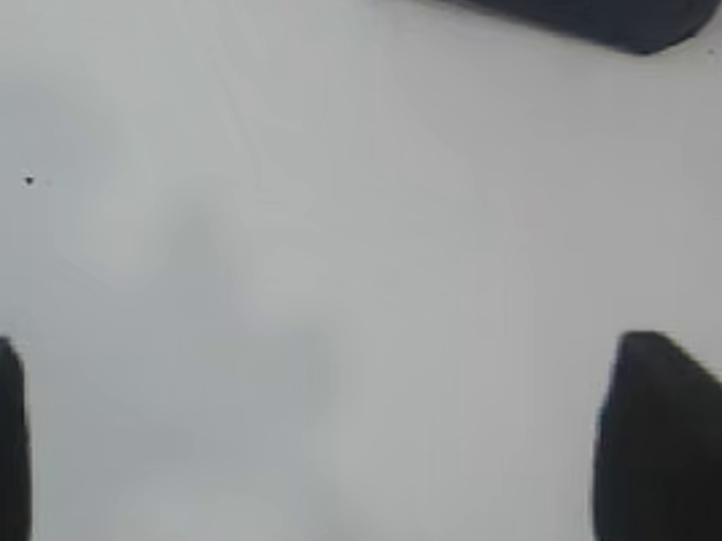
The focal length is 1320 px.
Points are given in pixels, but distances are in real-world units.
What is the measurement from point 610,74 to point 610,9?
20mm

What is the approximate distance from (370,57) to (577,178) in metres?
0.071

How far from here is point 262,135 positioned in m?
0.380

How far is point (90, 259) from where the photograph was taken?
35.9 centimetres

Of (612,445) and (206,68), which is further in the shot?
(206,68)

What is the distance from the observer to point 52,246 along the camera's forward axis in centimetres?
36.0

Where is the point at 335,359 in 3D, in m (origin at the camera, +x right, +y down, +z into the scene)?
(-0.007, 0.023, 0.349)

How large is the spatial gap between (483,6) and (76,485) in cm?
18.7

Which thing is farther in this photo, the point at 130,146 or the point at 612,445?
the point at 130,146

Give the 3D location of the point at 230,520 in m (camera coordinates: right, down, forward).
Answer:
(-0.032, 0.059, 0.329)

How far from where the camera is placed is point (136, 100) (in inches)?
15.11

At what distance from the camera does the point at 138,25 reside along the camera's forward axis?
0.397m

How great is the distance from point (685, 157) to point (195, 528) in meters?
0.172

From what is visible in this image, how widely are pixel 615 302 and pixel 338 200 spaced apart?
7.9 cm

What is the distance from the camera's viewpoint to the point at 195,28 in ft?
1.305

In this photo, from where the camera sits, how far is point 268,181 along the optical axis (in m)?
0.373

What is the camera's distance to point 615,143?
0.385 metres

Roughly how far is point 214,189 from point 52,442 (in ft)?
0.269

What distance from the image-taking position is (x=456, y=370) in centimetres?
35.0

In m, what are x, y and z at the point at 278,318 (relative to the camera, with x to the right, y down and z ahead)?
(-0.022, 0.013, 0.354)
